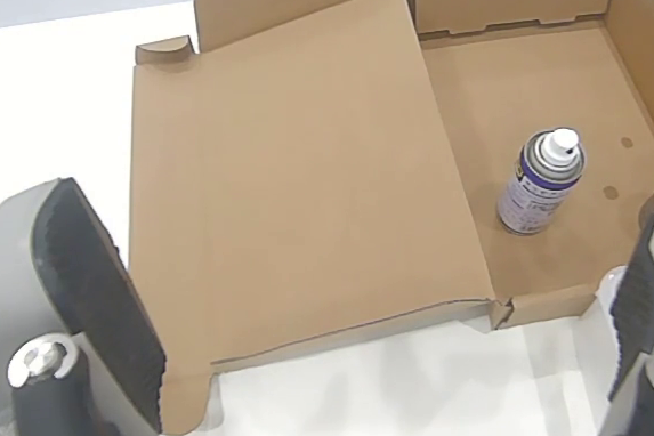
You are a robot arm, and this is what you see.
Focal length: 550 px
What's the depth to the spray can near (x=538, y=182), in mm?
382 mm
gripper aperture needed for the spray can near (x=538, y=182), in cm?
3.8 cm
